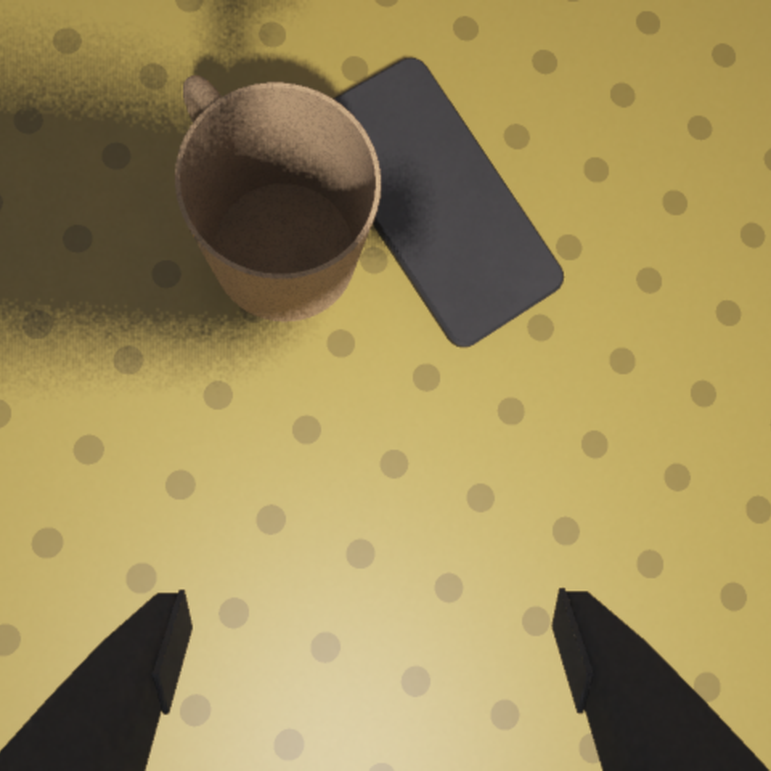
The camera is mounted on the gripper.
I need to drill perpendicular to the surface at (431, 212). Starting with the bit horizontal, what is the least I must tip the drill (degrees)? 90
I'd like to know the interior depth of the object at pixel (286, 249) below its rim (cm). 8.7
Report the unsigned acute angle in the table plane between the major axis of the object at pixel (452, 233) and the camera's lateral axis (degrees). 57
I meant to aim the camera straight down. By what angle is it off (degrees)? 10
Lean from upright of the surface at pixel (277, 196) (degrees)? 90
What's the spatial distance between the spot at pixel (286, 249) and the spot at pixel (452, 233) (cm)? 8.7
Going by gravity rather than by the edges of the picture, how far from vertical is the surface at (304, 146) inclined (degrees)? 1
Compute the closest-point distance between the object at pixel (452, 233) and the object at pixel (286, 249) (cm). 0.9
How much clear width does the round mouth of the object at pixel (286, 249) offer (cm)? 7.6
